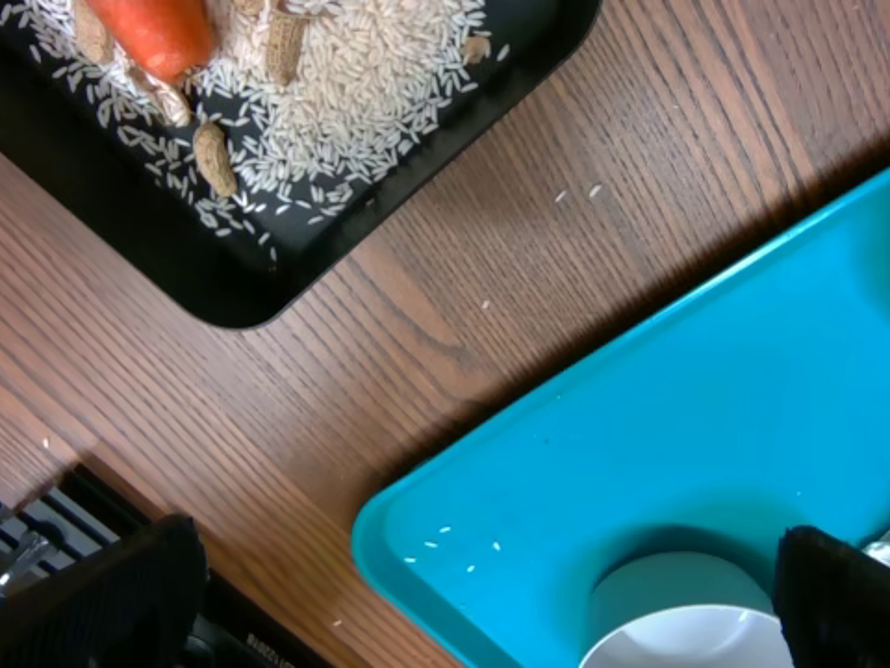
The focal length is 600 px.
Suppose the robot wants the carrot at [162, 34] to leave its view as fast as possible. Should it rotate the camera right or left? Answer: Right.
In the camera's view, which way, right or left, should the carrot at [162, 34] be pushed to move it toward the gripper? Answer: Right.
